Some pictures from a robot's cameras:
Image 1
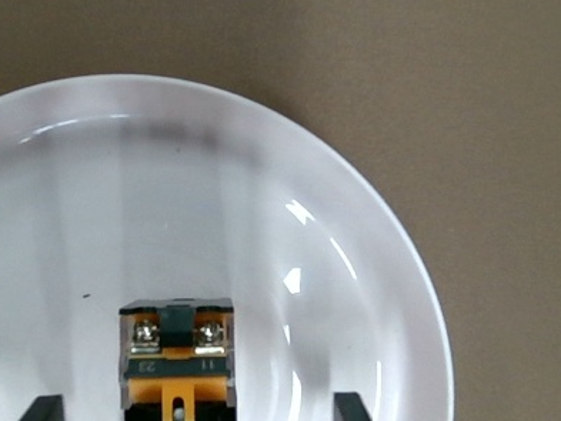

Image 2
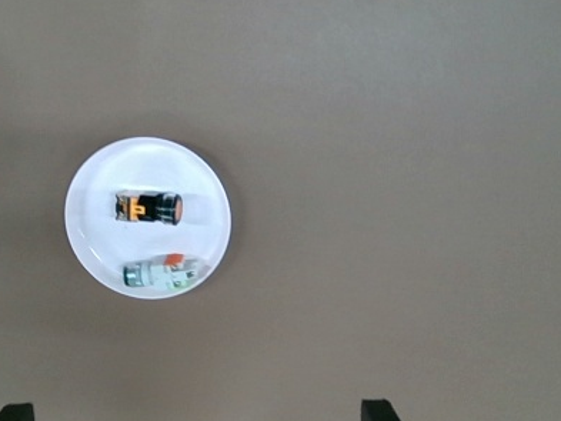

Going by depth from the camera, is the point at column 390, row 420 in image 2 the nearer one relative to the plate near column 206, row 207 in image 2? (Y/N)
Y
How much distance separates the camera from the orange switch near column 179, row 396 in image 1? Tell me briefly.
13.3 cm or so.
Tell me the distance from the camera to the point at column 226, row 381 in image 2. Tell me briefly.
Roughly 67.0 cm.
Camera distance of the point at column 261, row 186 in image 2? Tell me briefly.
Roughly 61.7 cm.
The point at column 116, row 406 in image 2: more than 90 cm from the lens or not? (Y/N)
N
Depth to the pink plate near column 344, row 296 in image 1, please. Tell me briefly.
16.5 cm or so.
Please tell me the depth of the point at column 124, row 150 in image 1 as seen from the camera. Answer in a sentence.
I'd estimate 15.4 cm.
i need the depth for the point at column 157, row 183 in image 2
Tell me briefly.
Roughly 60.4 cm from the viewpoint.
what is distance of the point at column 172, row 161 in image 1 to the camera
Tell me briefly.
Roughly 15.6 cm from the viewpoint.
